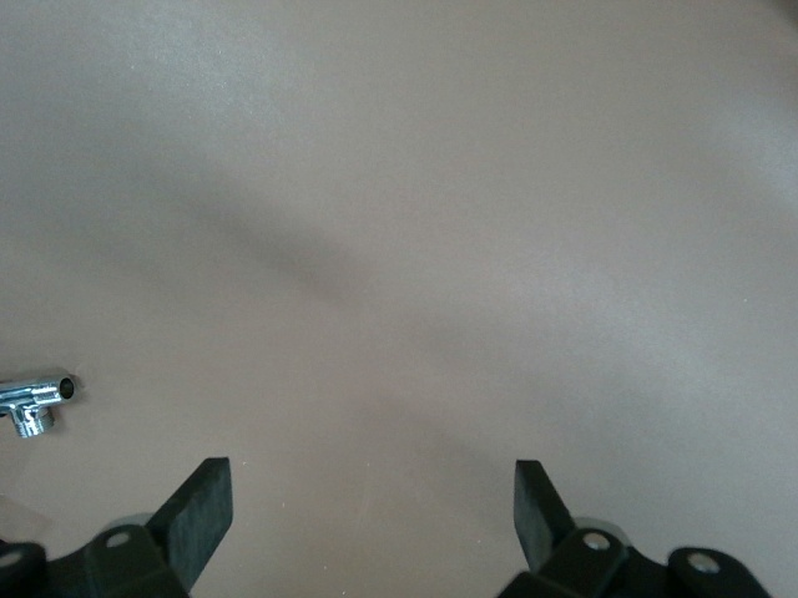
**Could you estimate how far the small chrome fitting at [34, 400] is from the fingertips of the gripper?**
273 mm

